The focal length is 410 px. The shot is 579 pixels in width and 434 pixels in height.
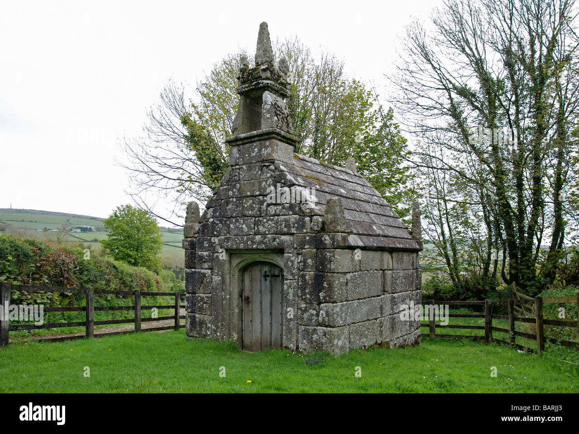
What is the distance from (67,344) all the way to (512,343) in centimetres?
1034

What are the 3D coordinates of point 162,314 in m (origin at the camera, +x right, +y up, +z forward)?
(-5.41, -4.17, 17.49)

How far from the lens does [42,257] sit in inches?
487

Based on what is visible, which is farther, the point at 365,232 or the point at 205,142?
the point at 205,142

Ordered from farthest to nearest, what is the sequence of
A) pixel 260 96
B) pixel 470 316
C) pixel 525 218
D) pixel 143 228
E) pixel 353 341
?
pixel 143 228
pixel 525 218
pixel 470 316
pixel 260 96
pixel 353 341

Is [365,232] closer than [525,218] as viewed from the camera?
Yes

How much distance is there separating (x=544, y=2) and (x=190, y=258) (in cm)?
1634

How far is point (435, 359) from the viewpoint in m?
8.15

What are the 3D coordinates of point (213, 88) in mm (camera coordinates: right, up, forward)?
(-3625, 6140, 19621)

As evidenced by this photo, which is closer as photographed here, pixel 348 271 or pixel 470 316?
pixel 348 271

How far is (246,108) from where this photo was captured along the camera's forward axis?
9097mm

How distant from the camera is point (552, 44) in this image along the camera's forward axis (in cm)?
1522

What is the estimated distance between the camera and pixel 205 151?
18.3 m

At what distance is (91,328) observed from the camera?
986cm

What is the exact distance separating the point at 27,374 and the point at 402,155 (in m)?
16.1

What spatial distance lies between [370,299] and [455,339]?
527 centimetres

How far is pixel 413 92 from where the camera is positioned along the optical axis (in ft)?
60.4

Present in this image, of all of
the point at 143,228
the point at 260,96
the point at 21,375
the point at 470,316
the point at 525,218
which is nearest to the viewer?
the point at 21,375

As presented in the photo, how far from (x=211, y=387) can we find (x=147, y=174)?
16007 millimetres

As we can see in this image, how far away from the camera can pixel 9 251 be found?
11.2 metres

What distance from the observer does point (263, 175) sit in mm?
8064

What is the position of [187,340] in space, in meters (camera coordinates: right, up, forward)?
(-2.21, -2.66, 8.87)

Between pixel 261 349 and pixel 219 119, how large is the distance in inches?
524
